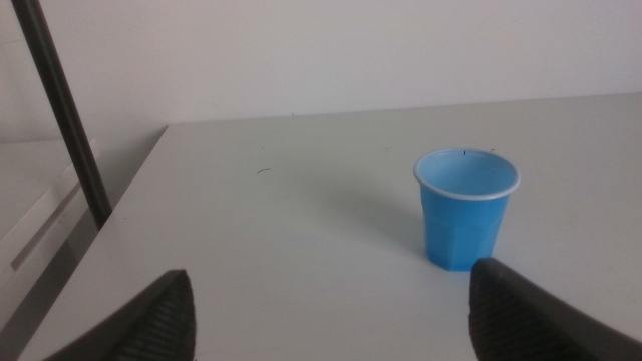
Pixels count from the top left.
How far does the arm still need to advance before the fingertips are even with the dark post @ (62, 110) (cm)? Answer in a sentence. The along-axis distance from the fingertips to the dark post @ (62, 110) works out to 32.0 cm.
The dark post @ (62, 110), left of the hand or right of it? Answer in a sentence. The lateral correction needed for the dark post @ (62, 110) is to the left.
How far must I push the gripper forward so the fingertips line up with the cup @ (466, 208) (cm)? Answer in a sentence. Looking down the gripper's axis, the fingertips are behind the cup @ (466, 208) by 19.0 cm.
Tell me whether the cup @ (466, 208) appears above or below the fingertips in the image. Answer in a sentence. In the image, the cup @ (466, 208) is above the fingertips.
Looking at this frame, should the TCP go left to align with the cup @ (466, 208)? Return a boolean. False
